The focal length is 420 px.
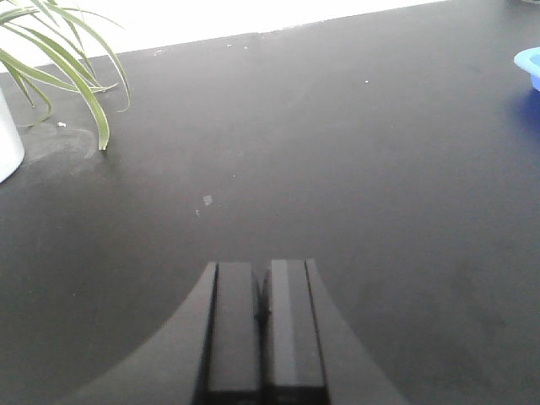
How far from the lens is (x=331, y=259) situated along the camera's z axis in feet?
0.959

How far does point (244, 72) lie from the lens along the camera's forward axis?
619mm

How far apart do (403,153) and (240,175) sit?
0.152 metres

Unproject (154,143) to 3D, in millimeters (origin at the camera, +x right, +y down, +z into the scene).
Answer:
(-122, -48, 478)

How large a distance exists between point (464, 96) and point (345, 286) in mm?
297

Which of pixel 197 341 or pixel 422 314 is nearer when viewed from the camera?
pixel 197 341

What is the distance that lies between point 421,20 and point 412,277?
55.5 centimetres

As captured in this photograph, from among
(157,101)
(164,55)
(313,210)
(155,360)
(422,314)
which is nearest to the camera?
(155,360)

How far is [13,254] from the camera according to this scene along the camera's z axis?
0.346m

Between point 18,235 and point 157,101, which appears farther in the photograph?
point 157,101

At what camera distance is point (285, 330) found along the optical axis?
89 mm

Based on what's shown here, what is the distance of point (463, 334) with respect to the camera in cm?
23.2

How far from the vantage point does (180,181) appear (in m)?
0.405

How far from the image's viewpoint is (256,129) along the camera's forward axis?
0.467 metres

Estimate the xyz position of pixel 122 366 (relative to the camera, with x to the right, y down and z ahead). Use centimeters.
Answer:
(-2.5, 3.2, 7.5)

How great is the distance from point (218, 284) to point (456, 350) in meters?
0.178

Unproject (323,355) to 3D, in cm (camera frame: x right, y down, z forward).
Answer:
(1.2, 3.3, 8.0)

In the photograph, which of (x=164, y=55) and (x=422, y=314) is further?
(x=164, y=55)

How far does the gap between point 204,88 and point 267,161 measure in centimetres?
23.2

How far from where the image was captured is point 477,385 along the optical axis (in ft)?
0.685

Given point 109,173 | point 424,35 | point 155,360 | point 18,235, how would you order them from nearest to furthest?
point 155,360
point 18,235
point 109,173
point 424,35

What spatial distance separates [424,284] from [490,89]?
296mm

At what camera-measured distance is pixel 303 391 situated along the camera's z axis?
0.242 ft
